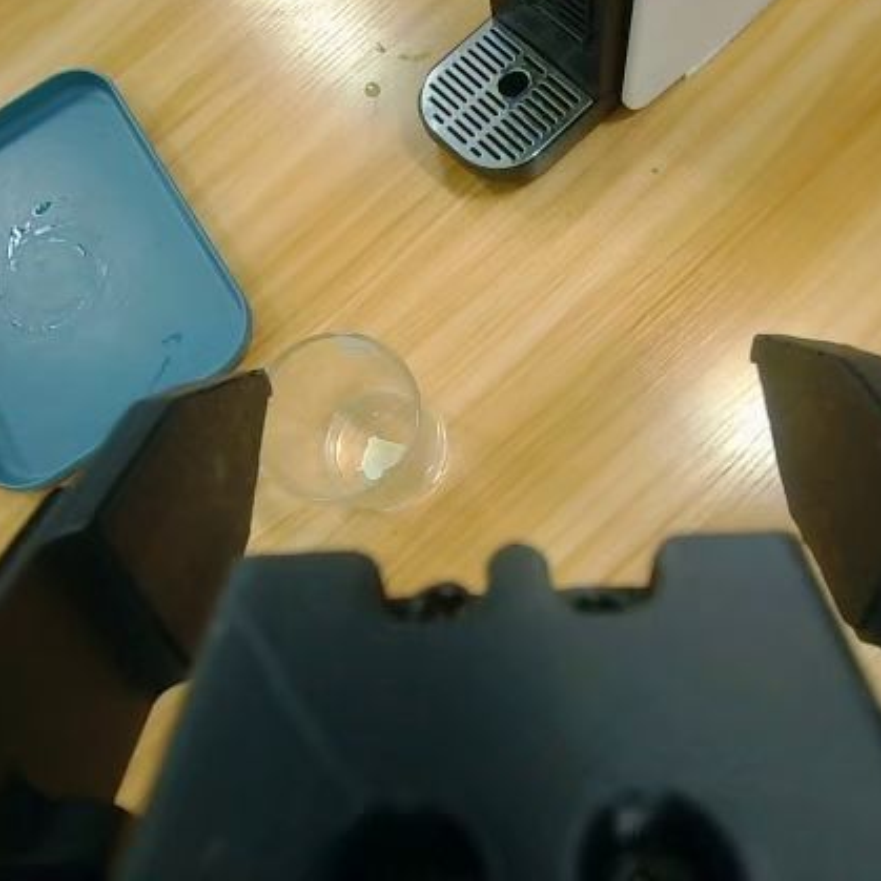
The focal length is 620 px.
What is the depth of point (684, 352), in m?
0.34
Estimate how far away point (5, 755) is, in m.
0.06
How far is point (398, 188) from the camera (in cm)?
36.9
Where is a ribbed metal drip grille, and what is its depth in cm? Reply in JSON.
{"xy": [490, 129], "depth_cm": 34.3}
